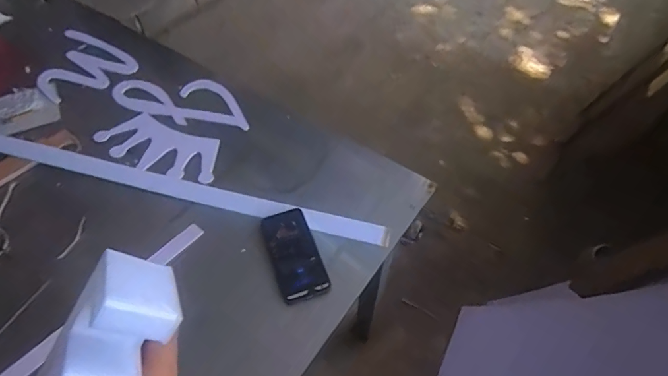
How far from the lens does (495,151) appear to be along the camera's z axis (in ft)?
6.48

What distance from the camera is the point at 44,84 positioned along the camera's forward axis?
987 millimetres

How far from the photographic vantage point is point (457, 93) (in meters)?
2.23

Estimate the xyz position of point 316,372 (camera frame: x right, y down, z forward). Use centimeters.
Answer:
(-5.3, 53.8, 122.7)

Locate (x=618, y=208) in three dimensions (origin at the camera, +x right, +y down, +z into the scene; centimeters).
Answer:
(117.6, 8.4, 179.1)

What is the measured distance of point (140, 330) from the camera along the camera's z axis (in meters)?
0.22

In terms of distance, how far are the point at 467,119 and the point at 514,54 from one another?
68.2 cm

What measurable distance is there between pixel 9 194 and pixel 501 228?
1.57 metres

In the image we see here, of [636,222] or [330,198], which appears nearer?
[330,198]

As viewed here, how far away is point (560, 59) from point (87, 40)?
7.784 feet

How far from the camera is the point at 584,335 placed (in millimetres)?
1109

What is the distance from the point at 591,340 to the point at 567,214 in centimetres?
73.0

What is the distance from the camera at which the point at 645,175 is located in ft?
5.78

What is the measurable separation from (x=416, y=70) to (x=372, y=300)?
156.8 cm

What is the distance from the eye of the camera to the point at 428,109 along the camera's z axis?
210.0cm

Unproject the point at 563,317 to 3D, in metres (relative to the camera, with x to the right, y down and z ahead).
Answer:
(0.632, 0.358, 1.183)

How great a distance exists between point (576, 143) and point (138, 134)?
5.772 feet

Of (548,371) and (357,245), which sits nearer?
(357,245)

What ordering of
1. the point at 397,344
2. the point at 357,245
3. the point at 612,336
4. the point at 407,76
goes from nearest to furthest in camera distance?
the point at 357,245, the point at 612,336, the point at 397,344, the point at 407,76

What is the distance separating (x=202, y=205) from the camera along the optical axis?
2.548 feet

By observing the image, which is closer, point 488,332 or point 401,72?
point 488,332

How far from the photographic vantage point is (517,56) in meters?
2.47

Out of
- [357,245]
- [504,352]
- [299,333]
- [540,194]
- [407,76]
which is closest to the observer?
[299,333]
